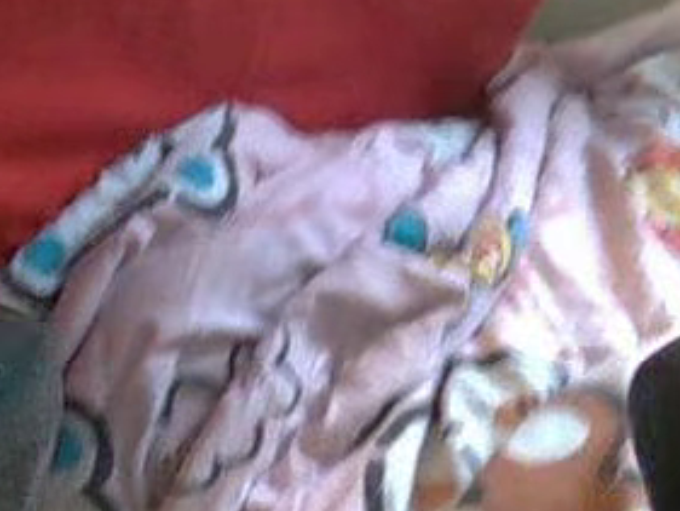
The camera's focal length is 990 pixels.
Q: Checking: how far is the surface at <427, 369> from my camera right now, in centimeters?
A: 57.8
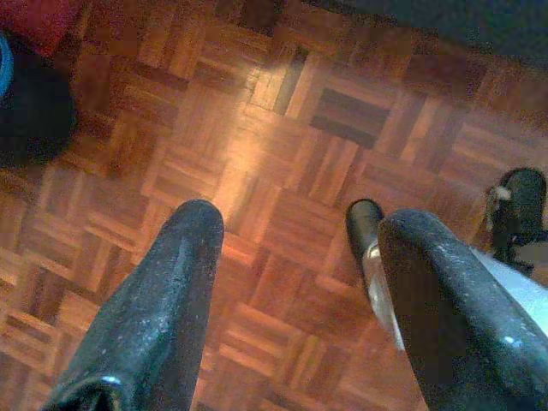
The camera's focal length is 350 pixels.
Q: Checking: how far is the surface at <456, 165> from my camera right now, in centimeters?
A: 61.6
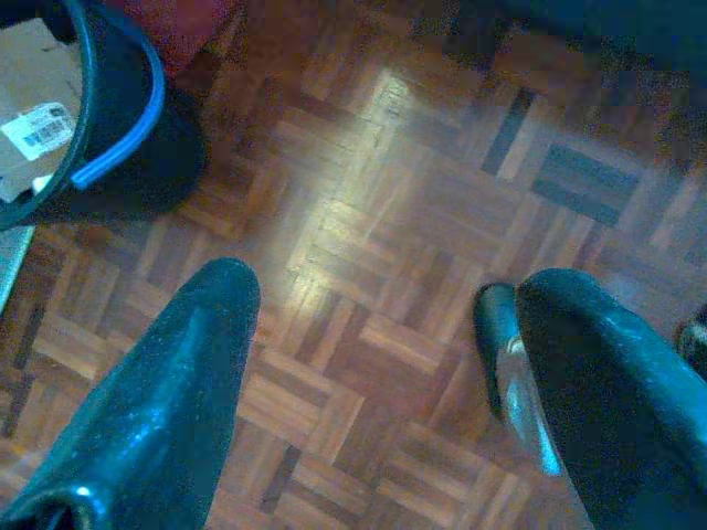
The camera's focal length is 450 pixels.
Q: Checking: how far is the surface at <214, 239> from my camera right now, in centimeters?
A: 69.3
